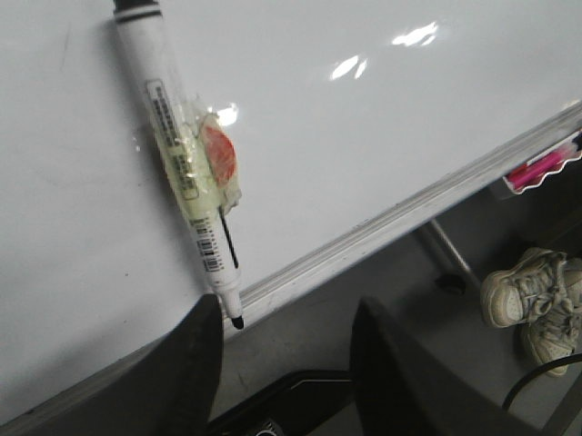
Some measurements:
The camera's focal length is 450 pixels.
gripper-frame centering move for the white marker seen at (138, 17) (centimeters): left 5.1 and up 7.6
